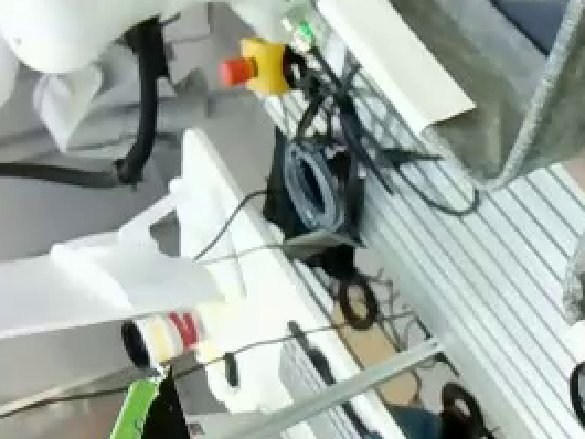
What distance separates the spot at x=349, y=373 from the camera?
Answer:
Maybe 34.0 inches.
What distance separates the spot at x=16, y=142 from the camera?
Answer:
About 107.4 inches from the camera.
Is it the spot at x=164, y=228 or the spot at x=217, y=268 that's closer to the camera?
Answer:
The spot at x=217, y=268, I think.
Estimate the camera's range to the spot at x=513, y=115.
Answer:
It's about 17.1 inches away.
